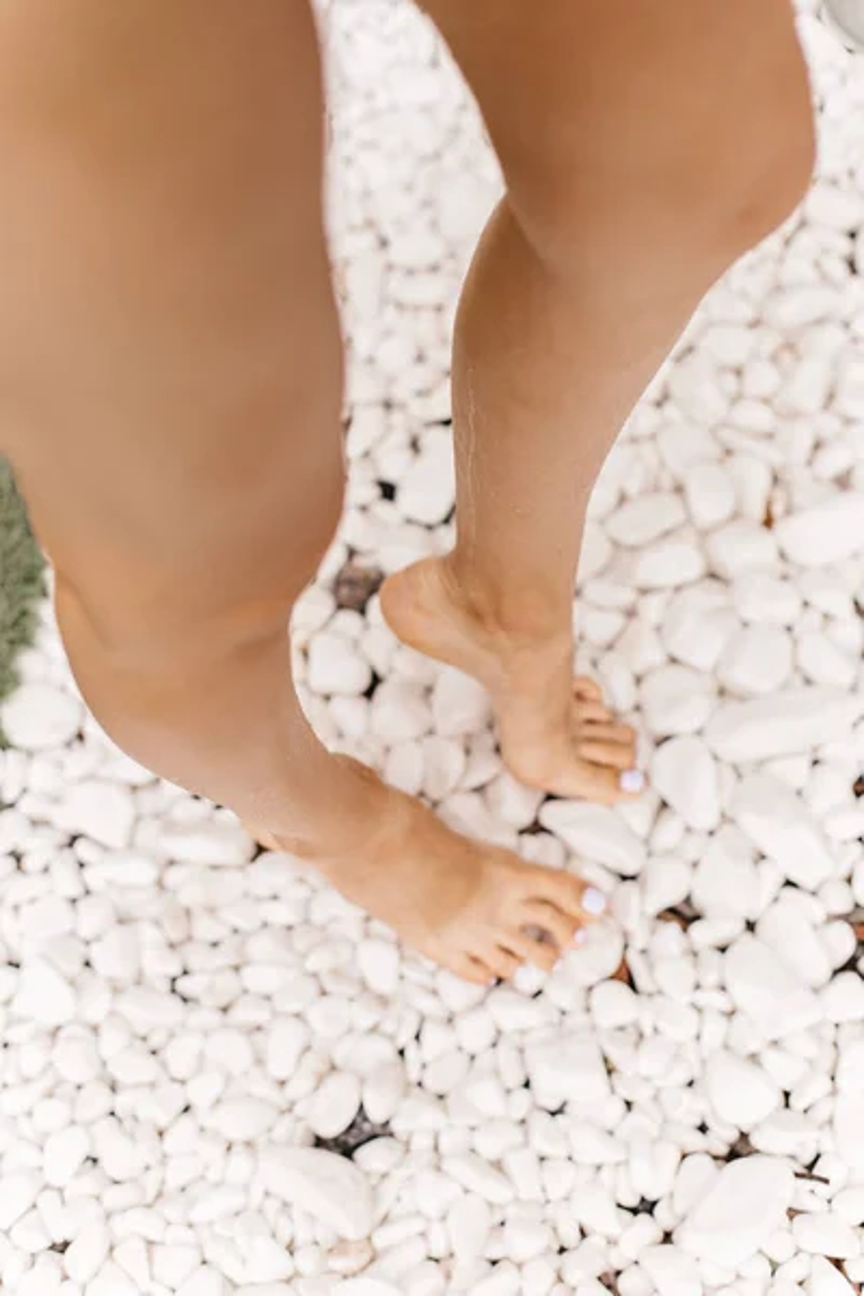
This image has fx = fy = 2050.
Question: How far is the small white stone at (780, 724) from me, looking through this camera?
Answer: 1215 mm, roughly.

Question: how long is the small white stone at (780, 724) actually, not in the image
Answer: It's about 90 mm long.

